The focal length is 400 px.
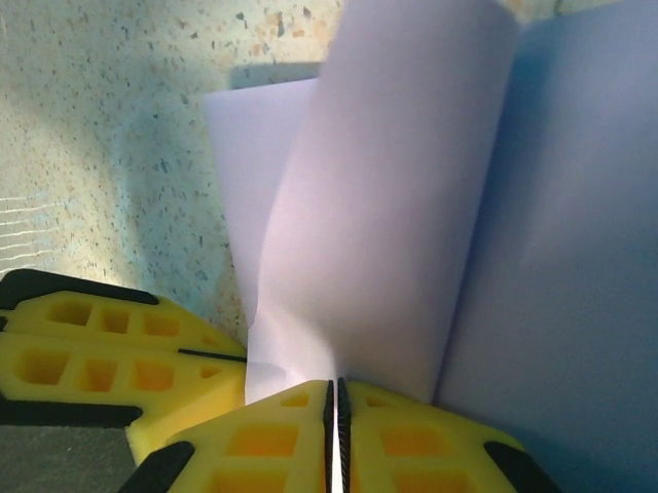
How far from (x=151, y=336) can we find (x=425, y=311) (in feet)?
0.26

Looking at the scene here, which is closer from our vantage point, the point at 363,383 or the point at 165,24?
the point at 363,383

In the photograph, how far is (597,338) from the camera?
0.06m

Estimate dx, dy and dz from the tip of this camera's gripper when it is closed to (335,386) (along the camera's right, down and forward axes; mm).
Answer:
(0, -3, 1)

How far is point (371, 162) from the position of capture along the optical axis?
75mm

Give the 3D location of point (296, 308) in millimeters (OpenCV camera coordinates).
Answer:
(-8, 14, 99)

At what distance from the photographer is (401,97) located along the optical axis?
0.220ft

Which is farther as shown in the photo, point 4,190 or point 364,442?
point 4,190

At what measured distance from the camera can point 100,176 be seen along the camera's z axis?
0.576ft

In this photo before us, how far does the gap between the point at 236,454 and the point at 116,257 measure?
0.490ft

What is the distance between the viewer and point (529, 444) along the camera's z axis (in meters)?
0.07

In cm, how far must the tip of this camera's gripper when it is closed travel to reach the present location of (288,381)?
2.0

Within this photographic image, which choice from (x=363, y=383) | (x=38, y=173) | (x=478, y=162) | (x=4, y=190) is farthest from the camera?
(x=4, y=190)

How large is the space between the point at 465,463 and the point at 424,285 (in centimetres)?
3.0

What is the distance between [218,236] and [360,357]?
0.06 m

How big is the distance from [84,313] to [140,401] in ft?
0.12

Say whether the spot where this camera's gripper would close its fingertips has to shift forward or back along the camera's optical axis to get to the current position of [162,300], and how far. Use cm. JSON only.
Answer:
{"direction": "forward", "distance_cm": 3.4}

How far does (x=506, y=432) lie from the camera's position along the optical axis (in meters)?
0.07

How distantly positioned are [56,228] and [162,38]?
18.6cm

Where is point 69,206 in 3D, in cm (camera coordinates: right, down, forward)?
(-14.3, -2.4, 21.9)

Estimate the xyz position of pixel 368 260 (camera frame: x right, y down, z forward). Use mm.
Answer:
(8, 2, 81)

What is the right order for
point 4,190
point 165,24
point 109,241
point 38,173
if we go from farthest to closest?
point 4,190 > point 38,173 > point 109,241 > point 165,24

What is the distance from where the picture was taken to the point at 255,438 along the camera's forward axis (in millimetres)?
70

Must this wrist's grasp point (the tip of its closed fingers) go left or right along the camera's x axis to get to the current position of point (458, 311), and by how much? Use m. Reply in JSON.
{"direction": "right", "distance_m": 0.021}

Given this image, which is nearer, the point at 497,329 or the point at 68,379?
the point at 497,329

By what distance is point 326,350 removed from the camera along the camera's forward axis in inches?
3.69

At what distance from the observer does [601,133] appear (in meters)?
0.05
